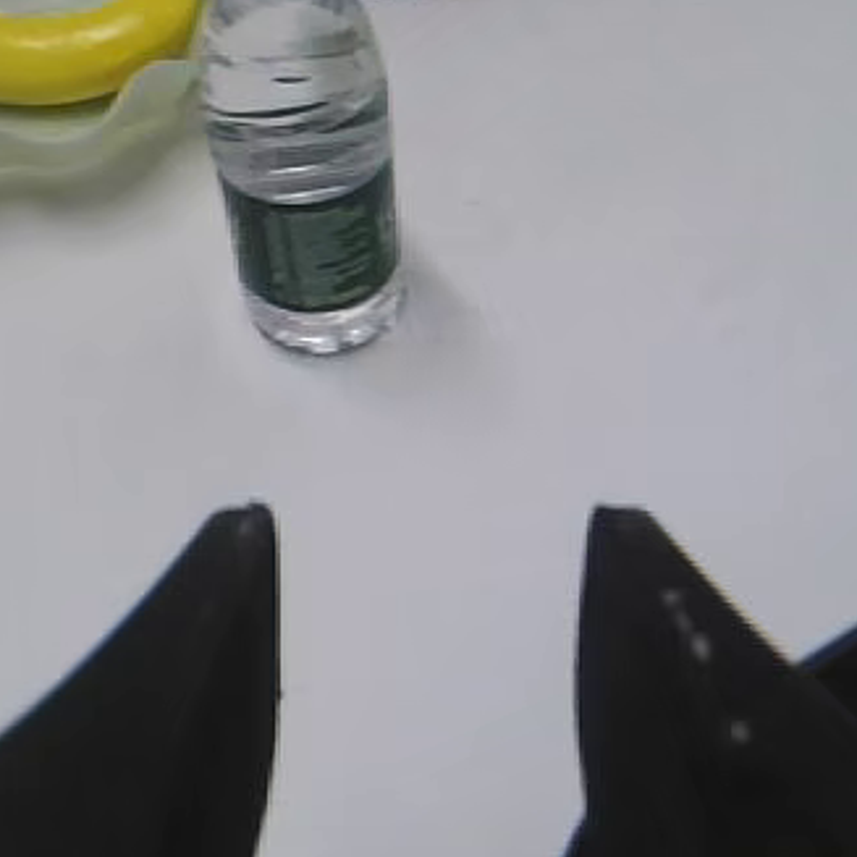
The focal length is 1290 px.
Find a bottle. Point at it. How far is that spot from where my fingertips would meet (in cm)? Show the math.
Where the fingertips would meet: at (426, 631), depth: about 12.0 cm
Bottle: at (294, 72), depth: about 37.1 cm
Ahead = object depth - fingertip depth = 37.1 - 12.0 = 25.1 cm
Right of the fingertips: about -3.2 cm
Down from the fingertips: about -8.7 cm
Distance = sqrt(ahead^2 + right^2 + down^2) = sqrt(25.1^2 + (-3.2)^2 + (-8.7)^2) = 26.8 cm
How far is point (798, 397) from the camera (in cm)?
43.2
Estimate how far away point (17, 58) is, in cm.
53.0
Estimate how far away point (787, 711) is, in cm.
8.3
